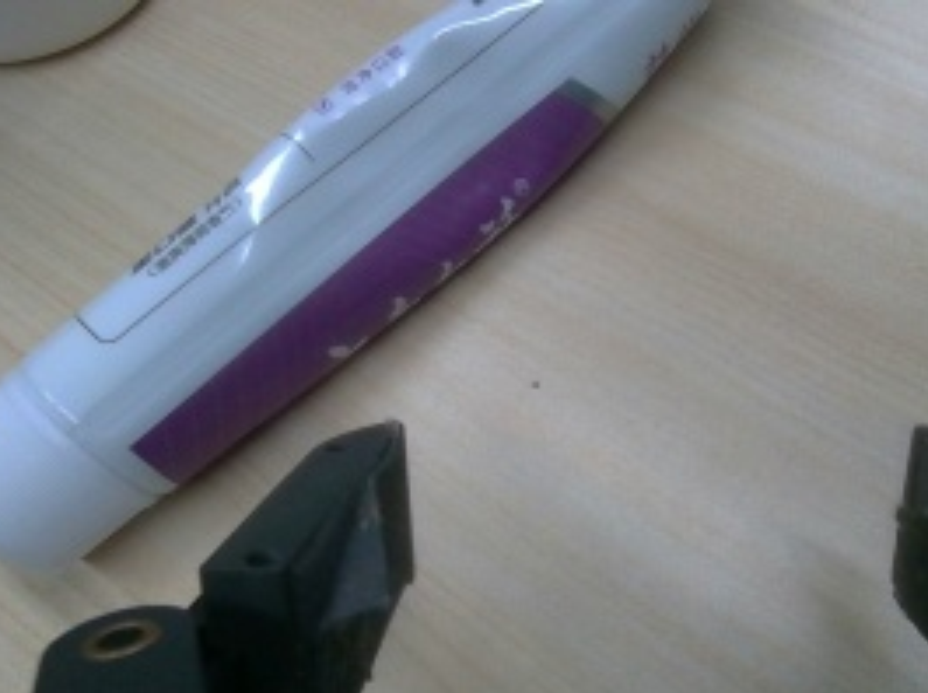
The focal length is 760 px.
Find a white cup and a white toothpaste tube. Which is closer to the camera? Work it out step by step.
White cup: at (40, 36), depth ≈ 18.1 cm
White toothpaste tube: at (421, 155), depth ≈ 13.8 cm
Comparison: 13.8 < 18.1
Answer: white toothpaste tube
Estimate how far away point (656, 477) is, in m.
0.135
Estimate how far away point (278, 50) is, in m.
0.188
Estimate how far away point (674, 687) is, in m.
0.120
